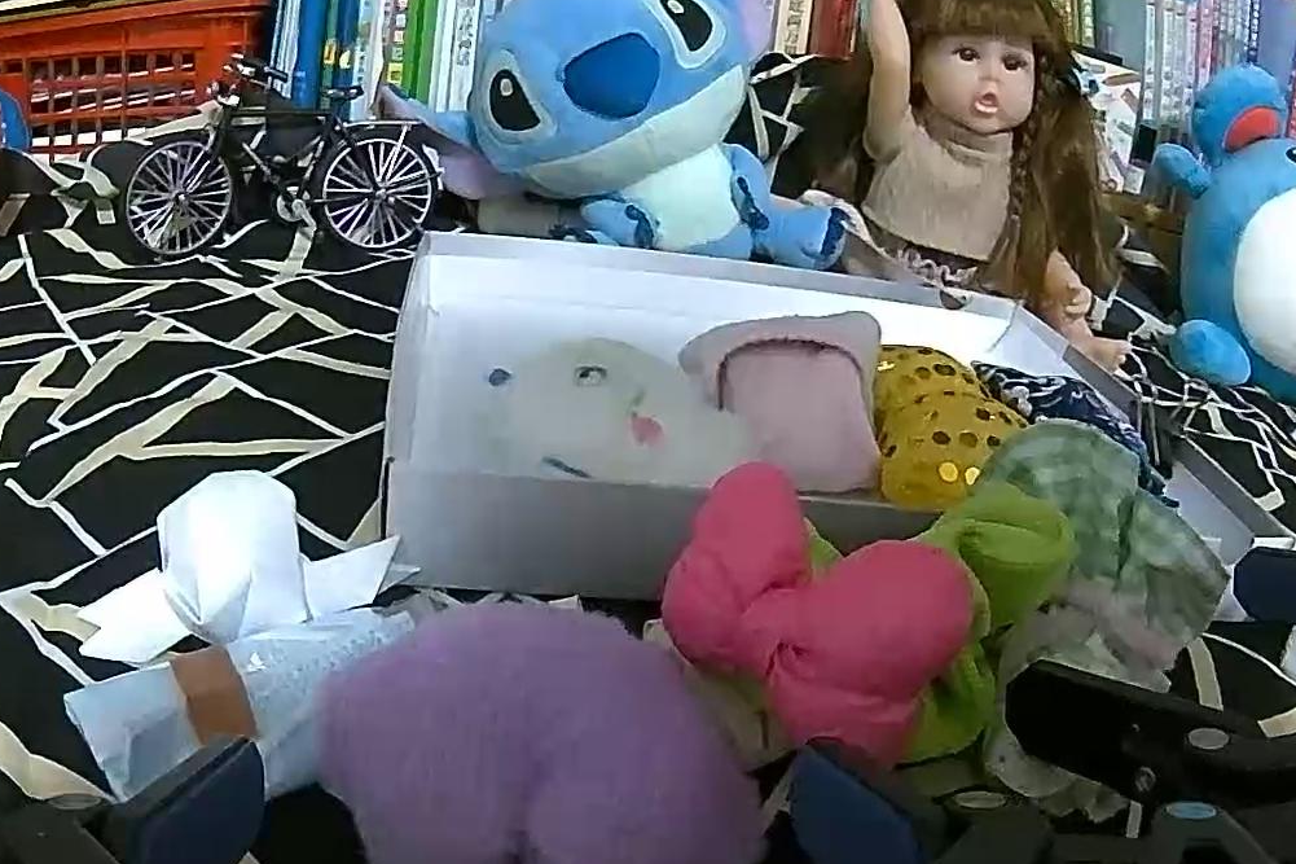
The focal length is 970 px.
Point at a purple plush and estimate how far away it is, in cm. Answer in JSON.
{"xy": [508, 741], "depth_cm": 16.0}
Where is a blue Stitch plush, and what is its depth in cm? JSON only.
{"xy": [607, 92], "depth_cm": 43.8}
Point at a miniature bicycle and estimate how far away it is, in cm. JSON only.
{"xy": [363, 185], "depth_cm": 51.6}
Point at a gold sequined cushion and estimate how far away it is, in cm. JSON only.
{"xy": [939, 420], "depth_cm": 29.7}
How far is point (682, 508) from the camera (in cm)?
23.2
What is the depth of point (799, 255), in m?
0.494
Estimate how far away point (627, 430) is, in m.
0.251
